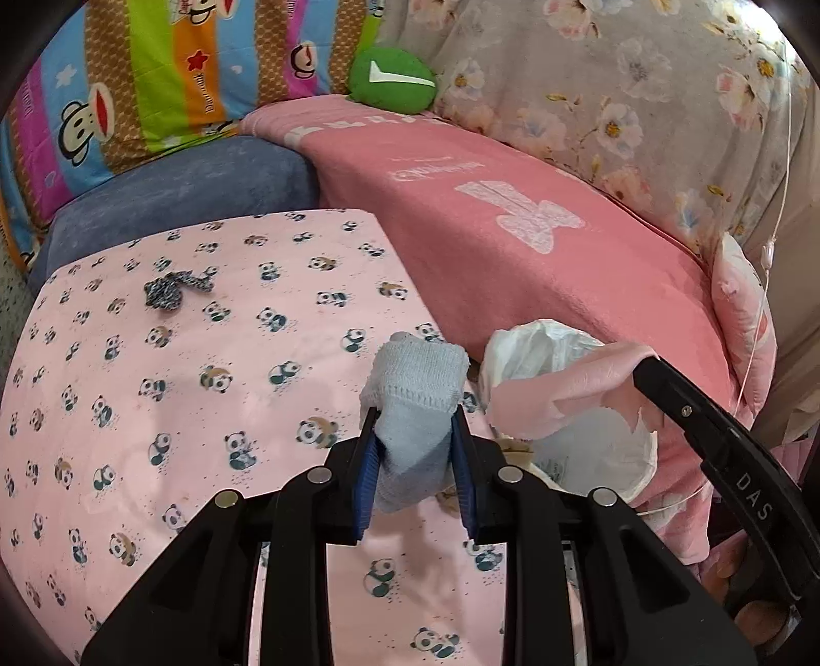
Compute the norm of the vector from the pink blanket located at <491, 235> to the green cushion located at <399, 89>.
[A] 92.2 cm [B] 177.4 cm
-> A
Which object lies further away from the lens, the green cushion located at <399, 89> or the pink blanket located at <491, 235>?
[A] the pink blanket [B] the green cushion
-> B
